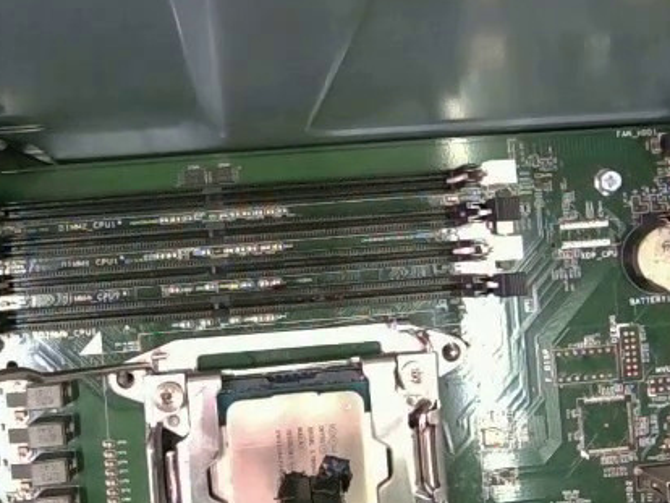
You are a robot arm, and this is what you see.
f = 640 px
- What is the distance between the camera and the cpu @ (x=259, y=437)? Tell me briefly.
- The cpu @ (x=259, y=437) has a depth from the camera of 17.8 cm.
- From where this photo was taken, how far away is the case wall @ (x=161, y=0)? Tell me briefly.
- The case wall @ (x=161, y=0) lies at roughly 8.8 cm from the camera.
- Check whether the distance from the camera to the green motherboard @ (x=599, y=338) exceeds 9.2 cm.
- Yes
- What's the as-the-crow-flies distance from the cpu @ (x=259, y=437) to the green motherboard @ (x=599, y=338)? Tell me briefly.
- Measured in 3D, the distance from the cpu @ (x=259, y=437) to the green motherboard @ (x=599, y=338) is 10.6 cm.
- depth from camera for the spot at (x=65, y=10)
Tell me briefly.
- Relative to the camera, the spot at (x=65, y=10) sits at a depth of 8.8 cm.
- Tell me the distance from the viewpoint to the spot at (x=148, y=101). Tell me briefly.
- In camera coordinates, the spot at (x=148, y=101) has a depth of 13.9 cm.
